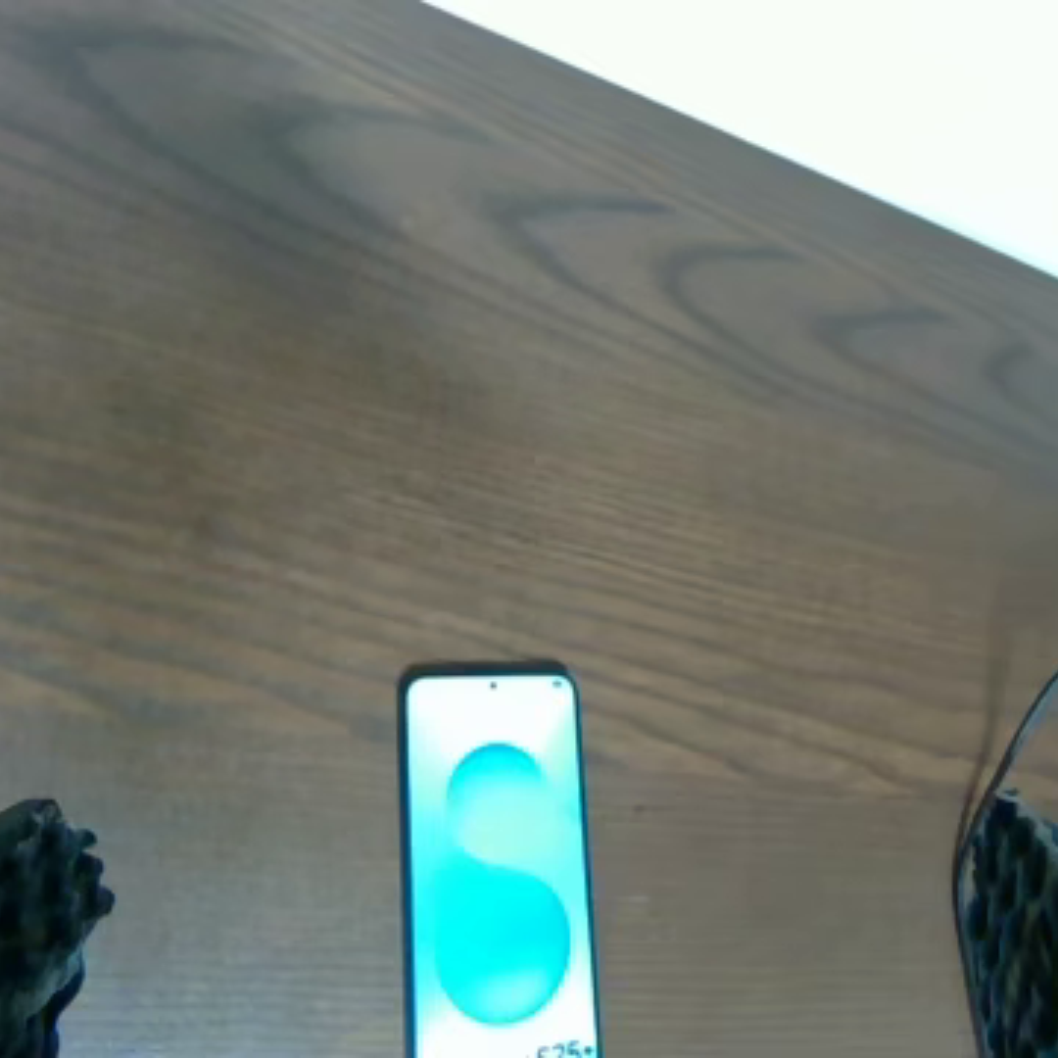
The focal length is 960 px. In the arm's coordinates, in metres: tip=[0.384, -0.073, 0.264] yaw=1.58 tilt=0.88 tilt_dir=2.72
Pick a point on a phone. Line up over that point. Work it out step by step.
Phone: at (492, 783)
Spot straight below the gripper: (180, 849)
Gap right in the picture ≈ 0.110 m
Gap up in the picture ≈ 0.025 m
Picture right, in the arm's axes = (cos(yaw), sin(yaw)) = (cos(1.58), sin(1.58)) = (-0.009, 1.000)
Picture up, in the arm's axes = (-sin(yaw), cos(yaw)) = (-1.000, -0.009)
Move = gap right × picture right + gap up × picture up = 0.110 × (-0.009, 1.000) + 0.025 × (-1.000, -0.009) = (-0.026, 0.110) m
New position = tip + move = (0.384, -0.073) + (-0.026, 0.110) = (0.358, 0.037) m
Length of the move = √((-0.026)² + 0.110²) = 0.113 m
Lined up already (within 0.02 m)? 0.113 ≥ 0.02, so no
